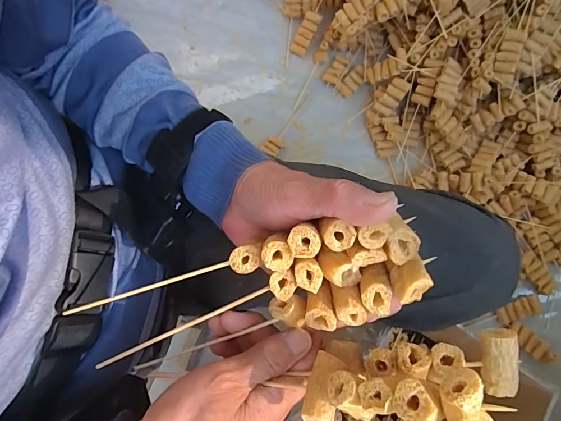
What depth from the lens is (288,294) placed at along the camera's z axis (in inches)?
9.03

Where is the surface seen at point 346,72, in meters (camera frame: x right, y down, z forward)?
(0.149, -0.308, 0.869)

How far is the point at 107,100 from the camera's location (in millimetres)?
294

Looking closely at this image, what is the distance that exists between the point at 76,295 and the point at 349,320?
190 mm

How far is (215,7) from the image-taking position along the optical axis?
0.925 metres

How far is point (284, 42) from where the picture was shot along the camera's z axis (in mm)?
905

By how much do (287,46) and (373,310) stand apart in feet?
2.630

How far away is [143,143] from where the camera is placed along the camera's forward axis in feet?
0.979

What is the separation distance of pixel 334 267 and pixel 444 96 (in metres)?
0.656

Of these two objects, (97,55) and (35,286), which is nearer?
(35,286)

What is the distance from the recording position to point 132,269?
31.7 centimetres

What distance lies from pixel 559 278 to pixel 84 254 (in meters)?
0.878

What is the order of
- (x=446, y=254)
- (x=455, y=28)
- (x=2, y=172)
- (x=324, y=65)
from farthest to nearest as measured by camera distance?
(x=324, y=65) → (x=455, y=28) → (x=446, y=254) → (x=2, y=172)

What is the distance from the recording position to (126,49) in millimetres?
305

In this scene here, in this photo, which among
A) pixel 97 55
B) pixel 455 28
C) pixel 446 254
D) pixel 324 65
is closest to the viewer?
pixel 97 55

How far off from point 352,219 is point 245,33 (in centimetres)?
83.3

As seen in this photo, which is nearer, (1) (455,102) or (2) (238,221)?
(2) (238,221)

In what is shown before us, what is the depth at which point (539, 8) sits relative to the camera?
0.717 metres

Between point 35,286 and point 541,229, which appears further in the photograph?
point 541,229

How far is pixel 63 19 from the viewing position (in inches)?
10.87

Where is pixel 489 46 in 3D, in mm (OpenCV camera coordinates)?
(407, -319, 757)

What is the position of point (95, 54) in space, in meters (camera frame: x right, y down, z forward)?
(-0.141, -0.118, 0.295)

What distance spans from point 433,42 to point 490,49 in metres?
0.110
